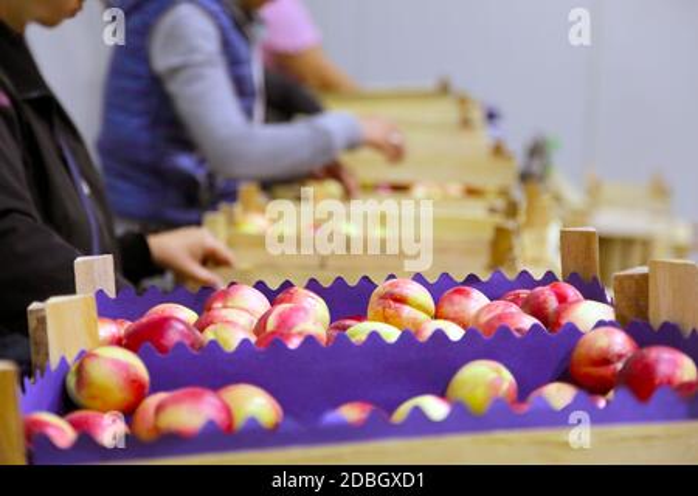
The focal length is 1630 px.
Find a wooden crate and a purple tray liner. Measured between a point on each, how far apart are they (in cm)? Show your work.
Wooden crate: at (431, 140), depth ≈ 340.2 cm
Purple tray liner: at (340, 295), depth ≈ 164.0 cm
Offset in the image plane ≈ 32.7 cm
Depth offset = 340.2 − 164.0 = 176.2 cm
Total distance = √(offset in the image plane² + depth offset²) = √(32.7² + 176.2²) = 179.2 cm
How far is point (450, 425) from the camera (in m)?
1.317
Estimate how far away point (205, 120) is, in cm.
261.9
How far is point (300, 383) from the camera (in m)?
1.417
